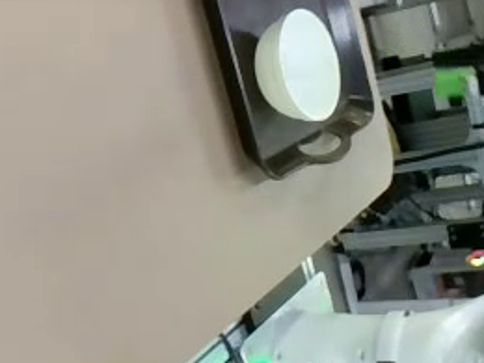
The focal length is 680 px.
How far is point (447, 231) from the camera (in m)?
2.81
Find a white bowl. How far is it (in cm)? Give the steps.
Position in the image: (302, 43)
Edges: (297, 10), (297, 118)
Apparent span = 118 − 10 = 108 px
Physical span ≈ 12.6 cm
Distance = focal length × physical span ÷ apparent span = 680 × 12.6 ÷ 108 = 79.3 cm
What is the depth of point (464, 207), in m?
2.77
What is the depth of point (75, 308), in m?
0.51
